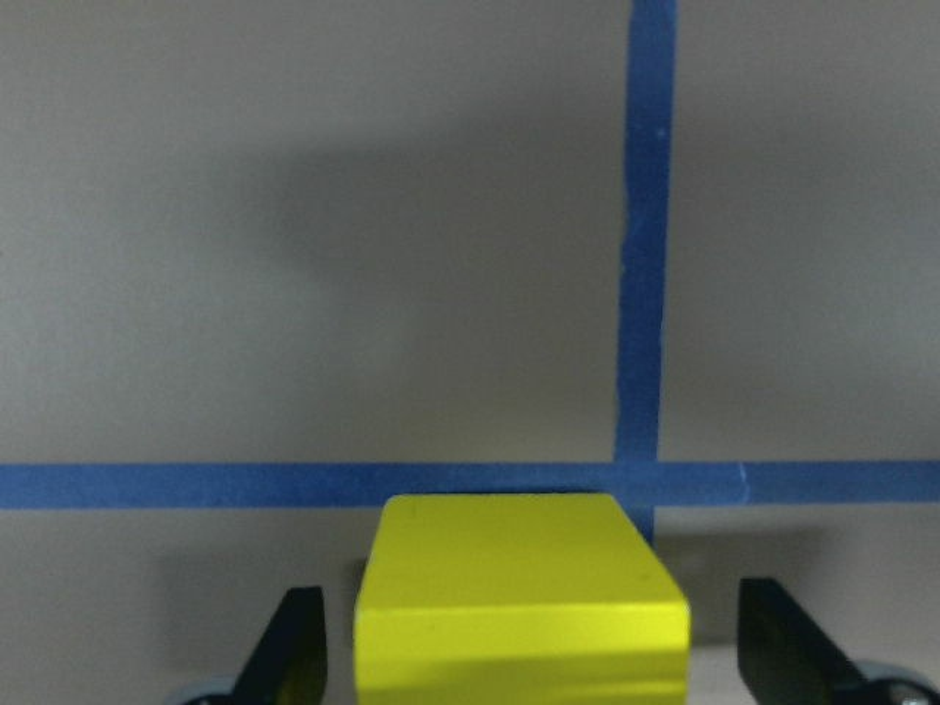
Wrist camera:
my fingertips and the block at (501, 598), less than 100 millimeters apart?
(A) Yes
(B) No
(A)
